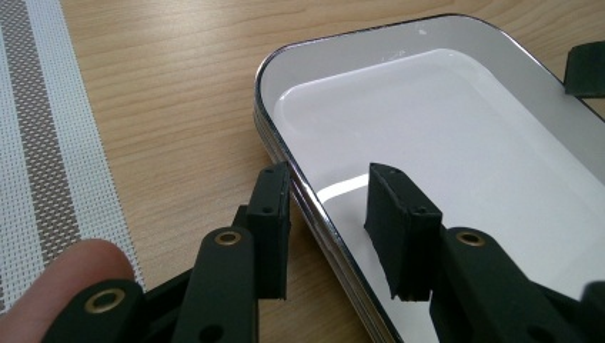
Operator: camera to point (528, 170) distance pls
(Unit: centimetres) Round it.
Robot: 15 centimeters
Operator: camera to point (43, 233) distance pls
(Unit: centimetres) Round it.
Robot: 11 centimeters
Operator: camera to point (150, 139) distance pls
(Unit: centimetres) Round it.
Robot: 13 centimeters
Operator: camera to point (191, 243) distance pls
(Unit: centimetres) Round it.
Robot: 11 centimeters
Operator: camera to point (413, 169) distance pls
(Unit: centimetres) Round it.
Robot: 14 centimeters
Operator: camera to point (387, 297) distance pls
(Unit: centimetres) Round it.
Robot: 10 centimeters
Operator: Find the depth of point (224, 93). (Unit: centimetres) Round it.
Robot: 15 centimeters
